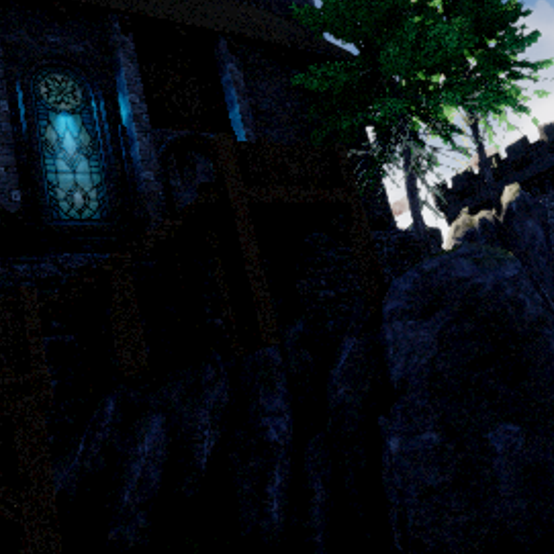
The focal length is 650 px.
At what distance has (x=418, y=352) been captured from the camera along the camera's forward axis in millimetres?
12685

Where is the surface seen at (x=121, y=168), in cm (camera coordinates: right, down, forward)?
(-340, -248, 1476)

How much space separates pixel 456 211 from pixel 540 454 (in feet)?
123

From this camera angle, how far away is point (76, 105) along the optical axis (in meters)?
14.7

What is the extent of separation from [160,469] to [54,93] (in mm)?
8438

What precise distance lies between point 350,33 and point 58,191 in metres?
8.22

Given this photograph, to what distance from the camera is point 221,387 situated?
1212cm

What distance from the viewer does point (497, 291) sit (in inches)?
501

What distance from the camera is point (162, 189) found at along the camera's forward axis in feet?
48.1

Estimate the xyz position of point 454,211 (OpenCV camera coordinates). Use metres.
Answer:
(13.50, -5.06, 47.96)

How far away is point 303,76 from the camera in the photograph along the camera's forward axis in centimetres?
1613

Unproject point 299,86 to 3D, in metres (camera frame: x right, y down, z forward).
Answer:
(0.71, -5.72, 18.97)

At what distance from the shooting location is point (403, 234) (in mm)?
18858

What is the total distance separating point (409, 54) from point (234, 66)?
4.83 meters

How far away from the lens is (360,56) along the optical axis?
700 inches

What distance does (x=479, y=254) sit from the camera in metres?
13.4
